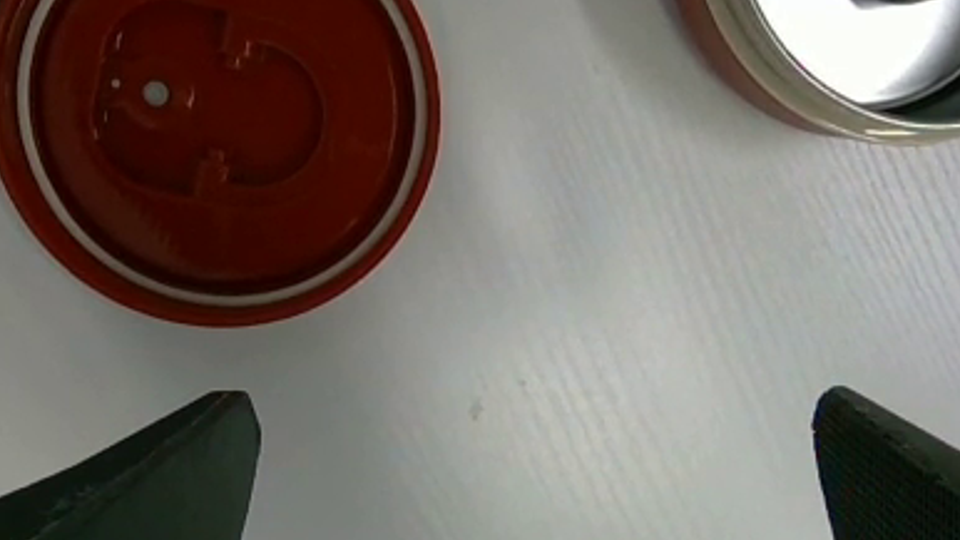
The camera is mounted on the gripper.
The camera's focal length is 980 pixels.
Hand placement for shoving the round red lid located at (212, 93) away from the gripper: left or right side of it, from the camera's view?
Right.
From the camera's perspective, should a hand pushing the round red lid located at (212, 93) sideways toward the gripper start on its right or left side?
Left.
